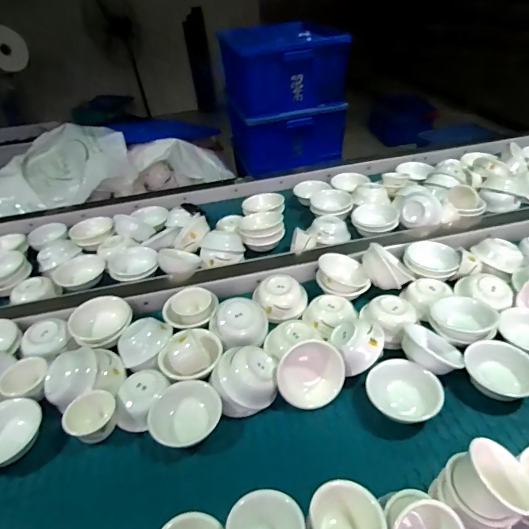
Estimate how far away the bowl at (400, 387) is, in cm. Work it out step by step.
Opposite edges: (365, 390), (444, 390)
True size: about 12.7 cm
Apparent size = 444 - 365 = 79 px
Focal length: about 390 px
Distance = focal length * true size / apparent size = 390 * 12.7 / 79 = 62.7 cm
